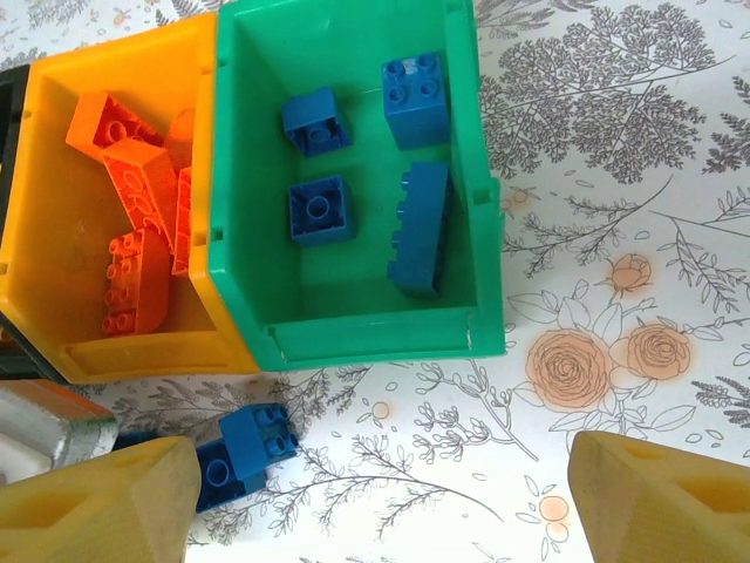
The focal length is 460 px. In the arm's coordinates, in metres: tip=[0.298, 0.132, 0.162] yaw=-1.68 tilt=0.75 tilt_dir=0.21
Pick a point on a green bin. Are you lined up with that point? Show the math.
Green bin: at (352, 334)
Going straight down, the gripper lands at: (463, 425)
Offset right in the picture ~ -0.044 m
Offset up in the picture ~ 0.041 m
Picture right, in the arm's axes = (cos(yaw), sin(yaw)) = (cos(-1.68), sin(-1.68)) = (-0.109, -0.994)
Picture up, in the arm's axes = (-sin(yaw), cos(yaw)) = (0.994, -0.109)
Move = offset right * picture right + offset up * picture up = -0.044 * (-0.109, -0.994) + 0.041 * (0.994, -0.109) = (0.046, 0.039) m
Target = tip + move = (0.298, 0.132) + (0.046, 0.039) = (0.344, 0.171) m
Length of the move = sqrt(0.046**2 + 0.039**2) = 0.060 m
Lined up (within 0.02 m)? 0.060 >= 0.02, so no
